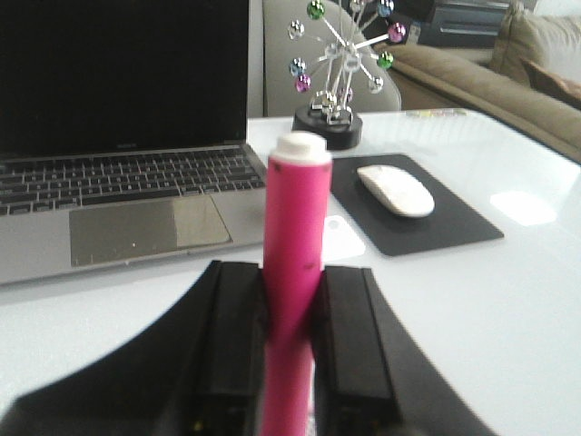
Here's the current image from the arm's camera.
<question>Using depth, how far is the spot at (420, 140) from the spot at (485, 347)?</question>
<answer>0.415 m.</answer>
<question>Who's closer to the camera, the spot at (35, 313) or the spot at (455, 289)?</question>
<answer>The spot at (35, 313).</answer>
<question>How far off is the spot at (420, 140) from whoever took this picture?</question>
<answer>0.718 m.</answer>
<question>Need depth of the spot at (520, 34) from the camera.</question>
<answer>1.522 m.</answer>
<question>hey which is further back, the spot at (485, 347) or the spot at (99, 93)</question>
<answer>The spot at (99, 93).</answer>
